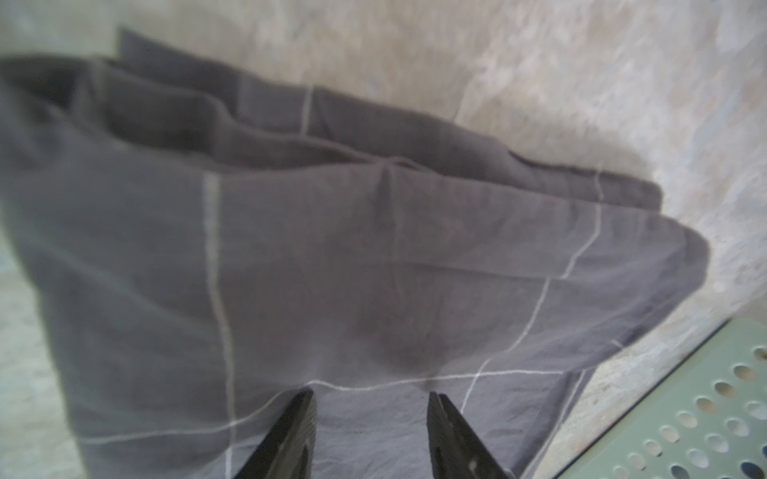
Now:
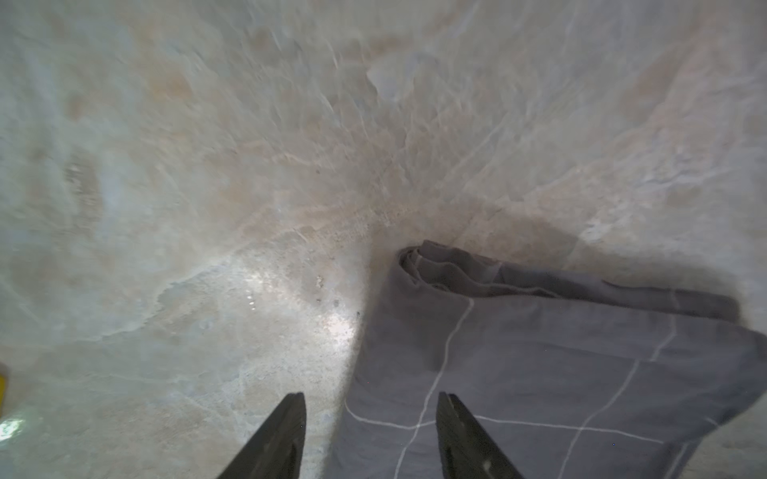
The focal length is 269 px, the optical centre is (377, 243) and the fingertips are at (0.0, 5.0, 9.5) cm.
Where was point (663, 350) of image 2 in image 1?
[580, 259]
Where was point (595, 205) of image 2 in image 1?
[487, 26]
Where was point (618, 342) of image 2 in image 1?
[524, 251]
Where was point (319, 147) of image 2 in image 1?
out of view
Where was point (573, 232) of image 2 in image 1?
[456, 81]
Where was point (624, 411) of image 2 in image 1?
[529, 349]
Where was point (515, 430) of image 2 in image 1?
[393, 393]
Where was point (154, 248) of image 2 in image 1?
out of view
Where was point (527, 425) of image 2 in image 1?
[408, 383]
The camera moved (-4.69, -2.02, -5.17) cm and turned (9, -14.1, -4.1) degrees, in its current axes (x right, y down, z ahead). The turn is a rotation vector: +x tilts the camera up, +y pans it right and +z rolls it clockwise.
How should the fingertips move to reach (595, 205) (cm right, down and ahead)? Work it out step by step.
In image 1: (487, 26)
Lens distortion: small
With the camera's turn undone = (487, 26) rotated by (-9, 14.1, 4.1) degrees = (572, 74)
Parallax in y = 74 - 205 = -131 px
Pixels from centre = 74 - 243 = -169 px
Depth = (focal length * move down - pixels from centre * move ahead) / parallax = (269 * (-2.02) - (-169) * (-5.17)) / (-131) = (-543.38 - 873.73) / (-131) = -1417.11 / (-131) = 10.8 cm
Right of the camera = (x - centre x) * depth / focal length = (595 - 377) * 10.8 / 269 = 8.8 cm
Down from the camera = (y - centre y) * depth / focal length = (205 - 243) * 10.8 / 269 = -1.5 cm
From the fingertips = (right, down, depth) - fingertips = (8.8, -1.5, 10.8) - (0.0, 5.0, 9.5) = (8.8, -6.5, 1.3) cm
Is that point where the fingertips would close? no
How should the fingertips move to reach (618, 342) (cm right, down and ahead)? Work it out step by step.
In image 1: (524, 251)
Lens distortion: small, but non-square pixels can throw off triangulation
Depth by eye ≈ 11.6 cm
Right of the camera ≈ 10.5 cm
Down from the camera ≈ 4.0 cm
From the fingertips = (right, down, depth) - fingertips = (10.5, 4.0, 11.6) - (0.0, 5.0, 9.5) = (10.5, -1.0, 2.1) cm
Is that point where the fingertips would close? no
